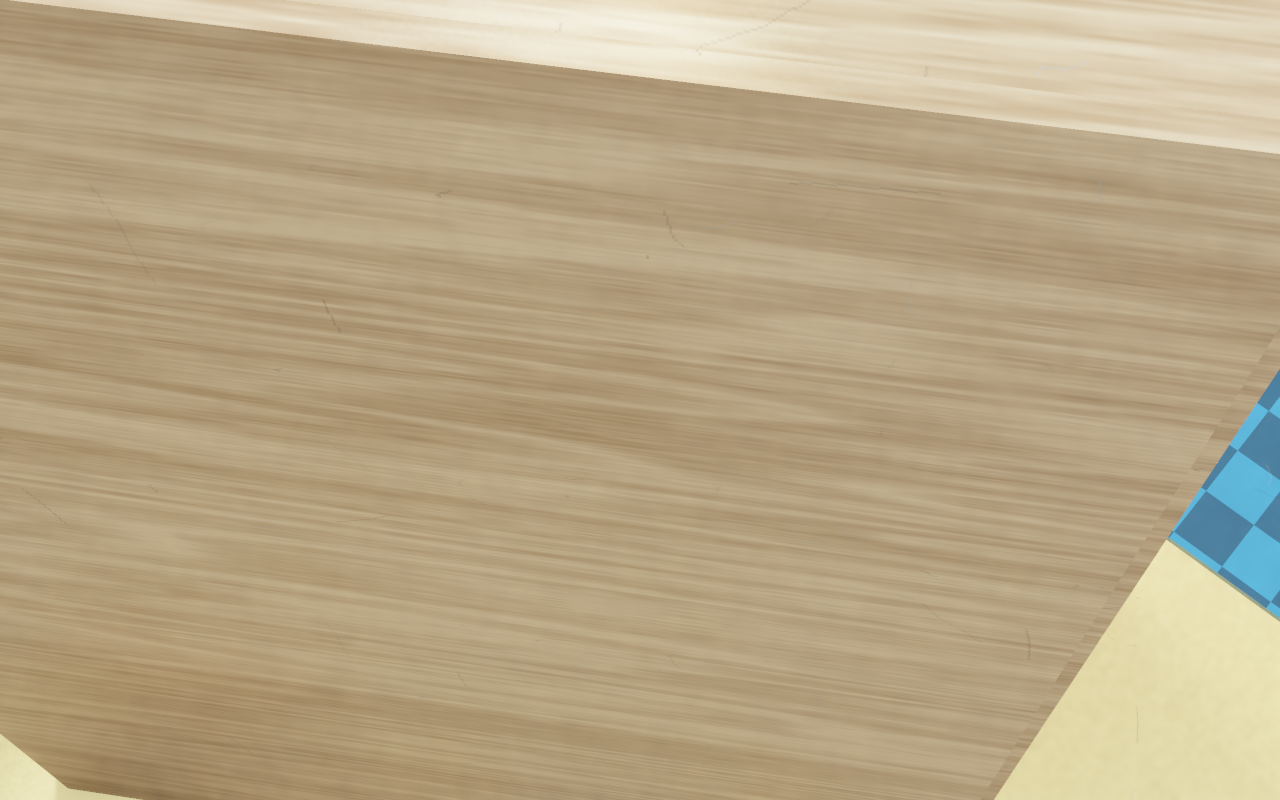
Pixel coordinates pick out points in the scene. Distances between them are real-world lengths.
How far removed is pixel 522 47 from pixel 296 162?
0.04 metres

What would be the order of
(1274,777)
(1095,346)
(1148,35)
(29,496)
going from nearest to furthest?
1. (1148,35)
2. (1095,346)
3. (29,496)
4. (1274,777)

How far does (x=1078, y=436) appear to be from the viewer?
10.53 inches

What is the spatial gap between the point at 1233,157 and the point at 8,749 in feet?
1.70

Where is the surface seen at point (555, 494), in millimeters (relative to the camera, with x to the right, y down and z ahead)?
(-13, 15, 318)

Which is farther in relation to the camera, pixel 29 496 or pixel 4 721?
pixel 4 721

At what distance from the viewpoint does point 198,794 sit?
0.60m

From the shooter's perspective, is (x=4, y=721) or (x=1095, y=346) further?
(x=4, y=721)

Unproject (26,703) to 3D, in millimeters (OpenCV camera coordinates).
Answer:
(-159, 79, 521)

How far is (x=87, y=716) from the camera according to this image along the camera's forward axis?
524mm

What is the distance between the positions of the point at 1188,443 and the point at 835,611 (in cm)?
9.9

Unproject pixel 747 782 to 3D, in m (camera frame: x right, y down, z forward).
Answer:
(0.026, 0.091, 0.479)

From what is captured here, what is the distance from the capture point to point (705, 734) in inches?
17.43

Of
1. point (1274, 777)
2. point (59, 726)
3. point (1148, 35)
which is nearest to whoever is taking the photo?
point (1148, 35)

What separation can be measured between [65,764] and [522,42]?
0.44 metres

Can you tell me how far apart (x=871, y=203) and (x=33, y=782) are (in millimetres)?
481

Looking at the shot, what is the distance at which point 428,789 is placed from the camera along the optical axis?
21.37 inches

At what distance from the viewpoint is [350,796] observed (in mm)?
568

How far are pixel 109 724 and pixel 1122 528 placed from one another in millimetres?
321

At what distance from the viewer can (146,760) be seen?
0.57 meters

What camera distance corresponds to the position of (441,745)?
49.2cm

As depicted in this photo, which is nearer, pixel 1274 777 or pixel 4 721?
pixel 4 721

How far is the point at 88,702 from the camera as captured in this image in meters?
0.51
